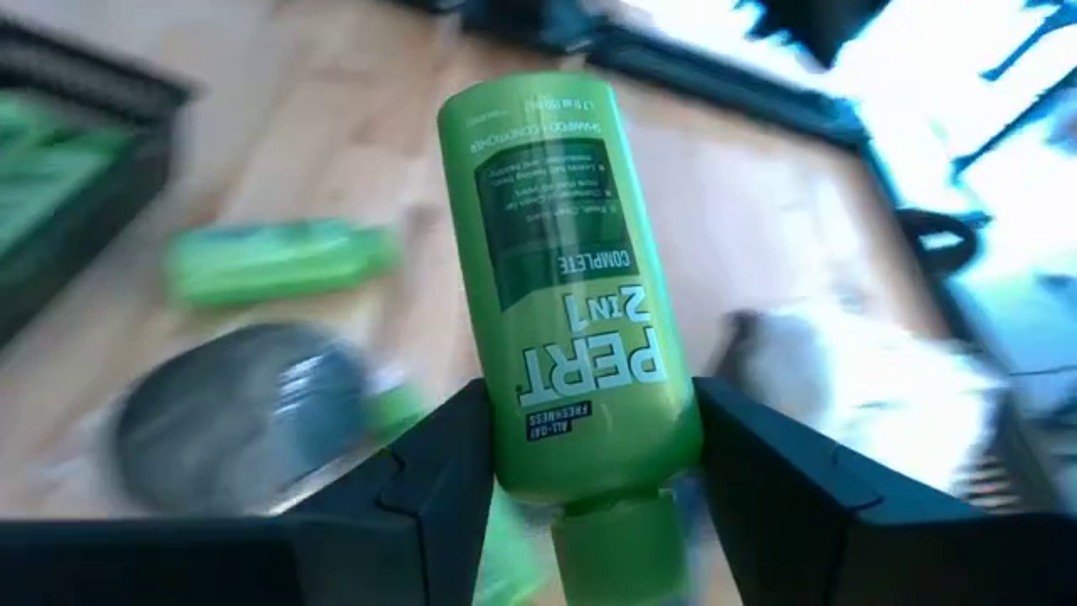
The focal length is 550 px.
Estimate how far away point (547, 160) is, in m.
0.101
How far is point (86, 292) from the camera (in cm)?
23.8
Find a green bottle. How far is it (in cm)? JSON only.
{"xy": [248, 263], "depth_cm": 24.4}
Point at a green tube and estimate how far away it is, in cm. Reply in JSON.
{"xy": [581, 354], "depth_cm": 9.1}
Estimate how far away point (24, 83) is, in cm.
25.6
